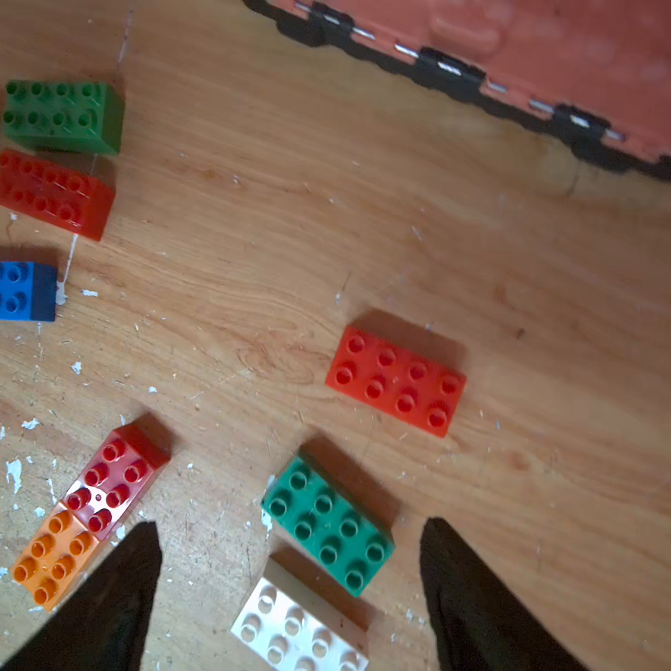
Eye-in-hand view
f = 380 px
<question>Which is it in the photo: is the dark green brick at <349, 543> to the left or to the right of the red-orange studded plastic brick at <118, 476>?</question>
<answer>right</answer>
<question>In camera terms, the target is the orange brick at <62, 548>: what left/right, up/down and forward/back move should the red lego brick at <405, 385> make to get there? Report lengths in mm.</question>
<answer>left: 185mm / down: 88mm / forward: 20mm</answer>
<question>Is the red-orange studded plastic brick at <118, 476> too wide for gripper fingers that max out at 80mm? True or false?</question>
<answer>false</answer>
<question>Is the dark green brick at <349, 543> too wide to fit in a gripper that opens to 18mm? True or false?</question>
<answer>true</answer>
